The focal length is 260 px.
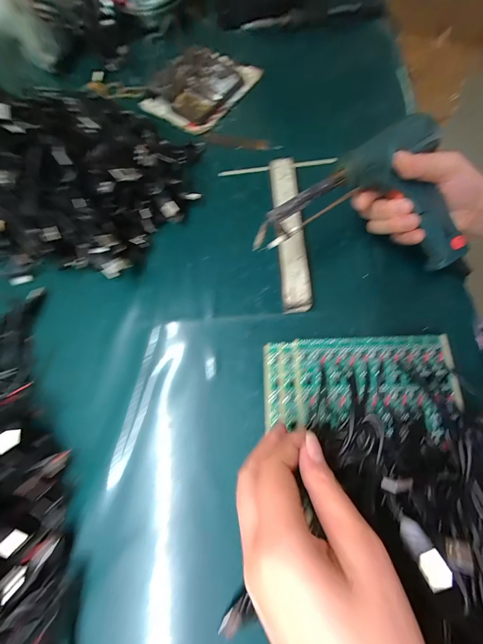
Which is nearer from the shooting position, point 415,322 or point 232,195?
point 415,322

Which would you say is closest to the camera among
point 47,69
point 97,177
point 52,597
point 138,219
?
point 52,597

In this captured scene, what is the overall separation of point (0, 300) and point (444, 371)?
0.470m

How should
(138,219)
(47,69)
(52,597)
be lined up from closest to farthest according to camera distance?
(52,597) < (138,219) < (47,69)

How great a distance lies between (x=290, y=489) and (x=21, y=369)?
0.299 m

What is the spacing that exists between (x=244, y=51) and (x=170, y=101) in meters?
0.183

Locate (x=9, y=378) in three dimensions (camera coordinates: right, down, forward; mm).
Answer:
(-242, 59, 275)

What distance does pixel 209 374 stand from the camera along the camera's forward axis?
0.266 metres

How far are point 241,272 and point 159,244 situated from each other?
111mm

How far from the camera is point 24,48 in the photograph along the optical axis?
1.344ft

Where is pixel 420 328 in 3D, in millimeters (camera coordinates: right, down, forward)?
(184, 7, 271)

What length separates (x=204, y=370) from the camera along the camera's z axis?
269 millimetres

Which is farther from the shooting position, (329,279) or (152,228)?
(152,228)

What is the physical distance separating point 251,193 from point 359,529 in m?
0.347

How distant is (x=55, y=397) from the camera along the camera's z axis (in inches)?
10.72

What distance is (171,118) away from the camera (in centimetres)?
38.8

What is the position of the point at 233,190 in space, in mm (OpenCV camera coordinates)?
(-10, -171, 344)

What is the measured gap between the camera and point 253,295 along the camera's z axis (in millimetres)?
297

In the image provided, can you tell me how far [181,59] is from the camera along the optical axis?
387 millimetres

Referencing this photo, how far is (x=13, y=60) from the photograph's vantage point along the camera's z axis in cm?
41.5

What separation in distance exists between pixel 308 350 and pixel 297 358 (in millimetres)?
14

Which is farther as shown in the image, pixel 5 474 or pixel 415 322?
pixel 415 322

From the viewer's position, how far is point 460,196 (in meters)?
0.251
